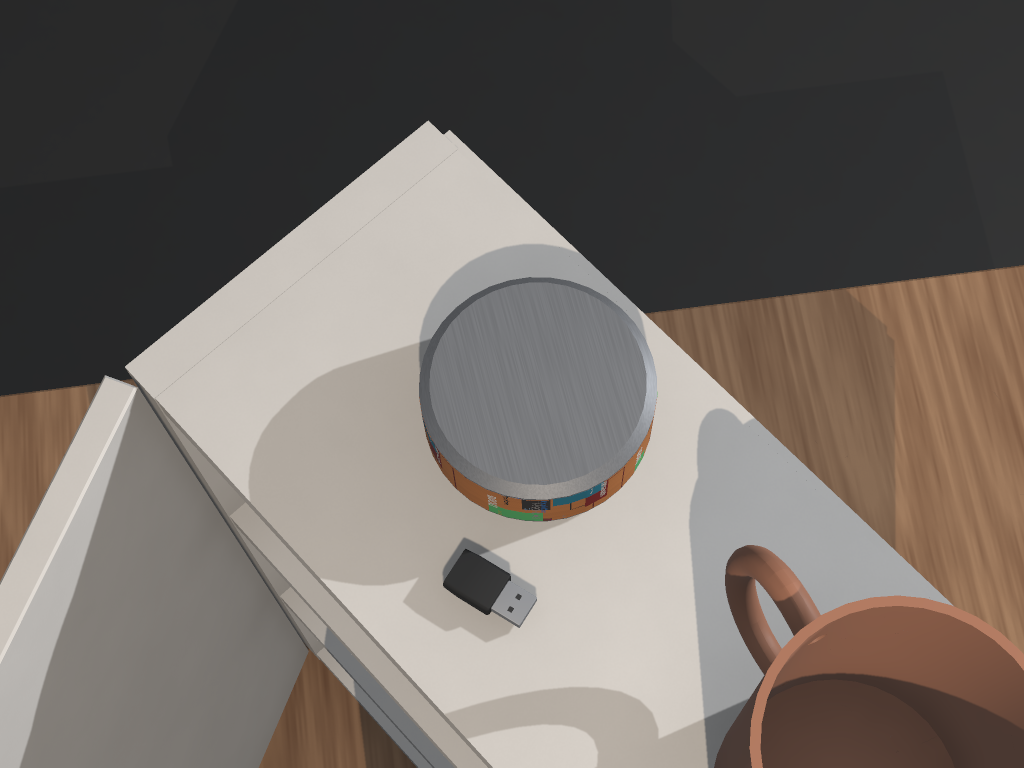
How far from the camera would you say the mug @ (x=870, y=681) is? Roughly is fine. Reply in plain English. Along the camera's viewing axis, the mug @ (x=870, y=681) is 56 centimeters out.
How far from the camera would you say the plug @ (x=488, y=588) is? Roughly is fine. Reply in plain English. Along the camera's viewing axis, the plug @ (x=488, y=588) is 58 centimeters out.
How far from the camera would you say the can @ (x=538, y=398) is? Roughly is fine. Reply in plain English. Along the camera's viewing axis, the can @ (x=538, y=398) is 57 centimeters out.
How far from the camera would you say the spot at (x=283, y=702) is? Roughly is fine. Reply in plain English. Along the camera's viewing axis, the spot at (x=283, y=702) is 104 centimeters out.
How far from the camera would you say the spot at (x=135, y=746) is? Roughly is fine. Reply in plain English. Along the camera's viewing axis, the spot at (x=135, y=746) is 77 centimeters out.
